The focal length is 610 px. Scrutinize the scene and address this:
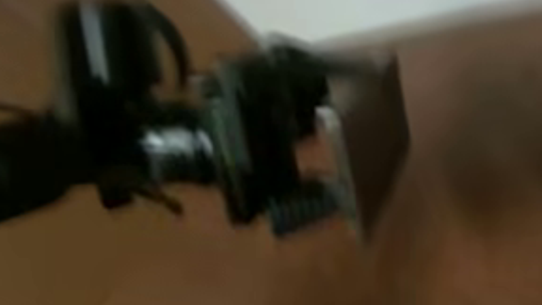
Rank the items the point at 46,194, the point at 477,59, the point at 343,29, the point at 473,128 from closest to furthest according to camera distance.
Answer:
the point at 46,194 < the point at 473,128 < the point at 477,59 < the point at 343,29

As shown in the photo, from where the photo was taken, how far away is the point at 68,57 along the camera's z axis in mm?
405

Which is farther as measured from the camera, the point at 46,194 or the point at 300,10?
the point at 300,10

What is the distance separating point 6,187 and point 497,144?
1.228ft

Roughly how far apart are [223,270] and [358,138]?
1.425ft

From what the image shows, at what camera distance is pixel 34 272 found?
939 mm

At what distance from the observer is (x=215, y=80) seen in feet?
1.21

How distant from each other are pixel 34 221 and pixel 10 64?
0.23 meters

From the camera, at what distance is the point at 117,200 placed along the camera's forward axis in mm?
458

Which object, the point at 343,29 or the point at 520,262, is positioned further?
the point at 343,29

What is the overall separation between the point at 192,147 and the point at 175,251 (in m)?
0.50

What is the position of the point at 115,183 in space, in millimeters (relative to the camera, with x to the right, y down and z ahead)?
(-102, 22, 426)

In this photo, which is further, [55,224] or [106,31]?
[55,224]

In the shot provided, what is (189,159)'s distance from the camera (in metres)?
0.39

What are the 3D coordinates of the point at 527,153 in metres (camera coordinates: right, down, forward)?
(0.210, 0.000, 0.477)

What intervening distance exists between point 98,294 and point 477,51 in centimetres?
68.1

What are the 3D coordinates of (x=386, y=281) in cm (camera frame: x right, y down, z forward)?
(10.0, 11.0, 50.8)

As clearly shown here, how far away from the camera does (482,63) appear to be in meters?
0.60

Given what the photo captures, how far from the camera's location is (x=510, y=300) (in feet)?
1.32

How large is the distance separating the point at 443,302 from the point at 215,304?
1.052ft

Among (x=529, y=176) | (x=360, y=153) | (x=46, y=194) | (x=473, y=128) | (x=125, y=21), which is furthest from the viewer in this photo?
(x=473, y=128)

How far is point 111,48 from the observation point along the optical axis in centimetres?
40.8

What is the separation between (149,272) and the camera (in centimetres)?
88.4
